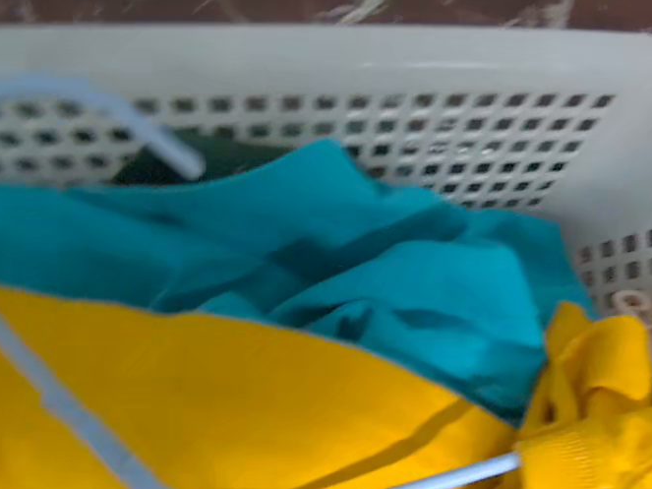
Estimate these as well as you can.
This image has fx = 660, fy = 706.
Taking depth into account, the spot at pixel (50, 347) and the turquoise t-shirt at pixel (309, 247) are 80 millimetres apart.
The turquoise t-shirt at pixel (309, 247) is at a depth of 222 millimetres.
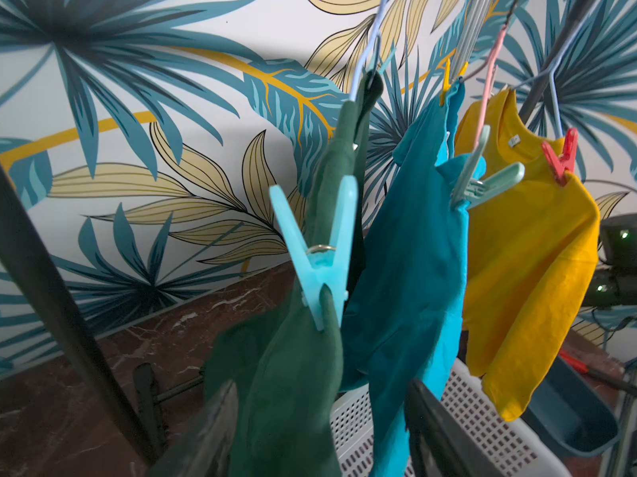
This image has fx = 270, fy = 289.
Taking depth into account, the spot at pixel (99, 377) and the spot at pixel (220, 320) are 397 millimetres apart.
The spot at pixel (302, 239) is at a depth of 100 millimetres.
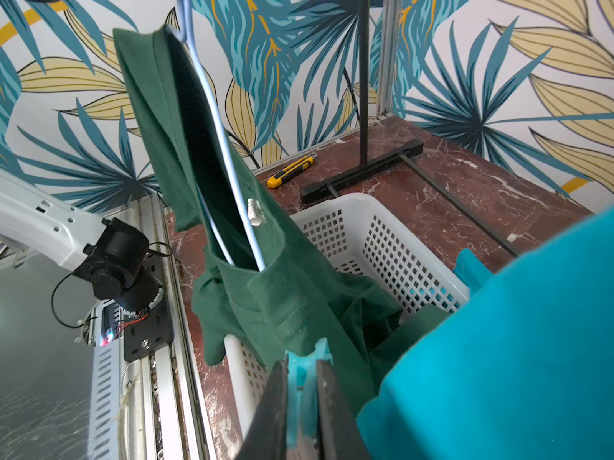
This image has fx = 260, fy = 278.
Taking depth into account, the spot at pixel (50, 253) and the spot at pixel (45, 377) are 211 millimetres apart.
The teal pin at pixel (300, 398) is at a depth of 84 millimetres.
